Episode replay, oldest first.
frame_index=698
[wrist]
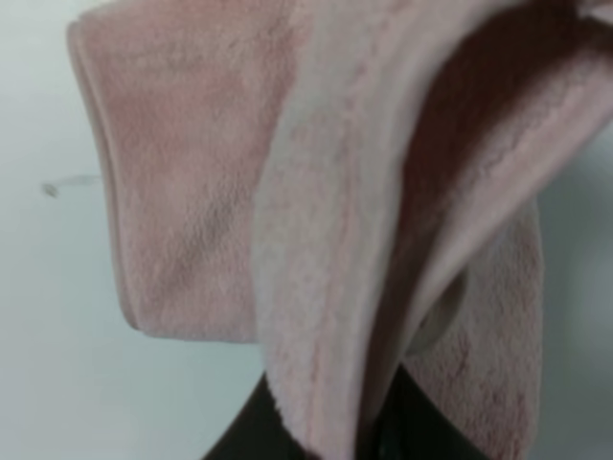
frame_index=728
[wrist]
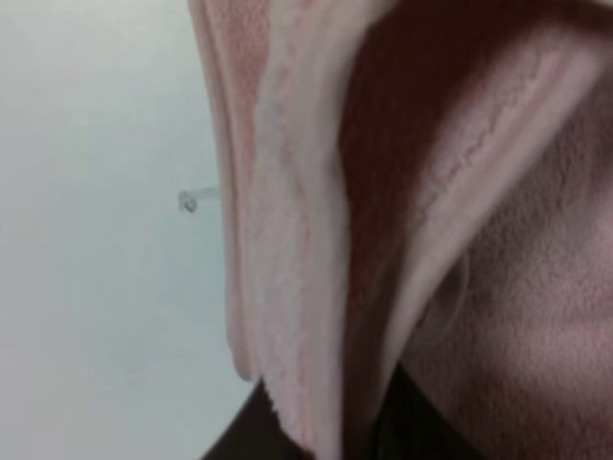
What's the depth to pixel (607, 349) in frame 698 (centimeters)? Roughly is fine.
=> roughly 29 centimeters
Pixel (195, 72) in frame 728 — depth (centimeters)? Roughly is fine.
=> roughly 19 centimeters
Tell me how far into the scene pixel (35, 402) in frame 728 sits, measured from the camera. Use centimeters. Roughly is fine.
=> roughly 23 centimeters
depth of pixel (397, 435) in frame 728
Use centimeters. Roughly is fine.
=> roughly 9 centimeters
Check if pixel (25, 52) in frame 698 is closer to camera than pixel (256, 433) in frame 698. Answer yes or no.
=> no
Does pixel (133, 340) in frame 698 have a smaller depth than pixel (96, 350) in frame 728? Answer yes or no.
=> no
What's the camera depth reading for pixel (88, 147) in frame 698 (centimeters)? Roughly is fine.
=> roughly 27 centimeters
